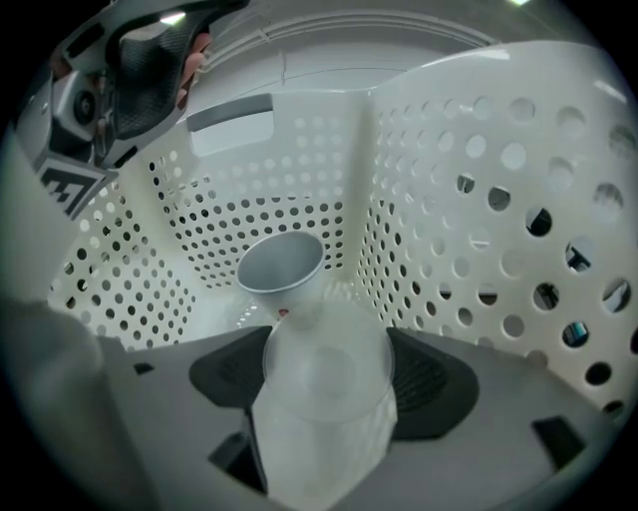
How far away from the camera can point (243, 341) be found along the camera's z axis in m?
0.066
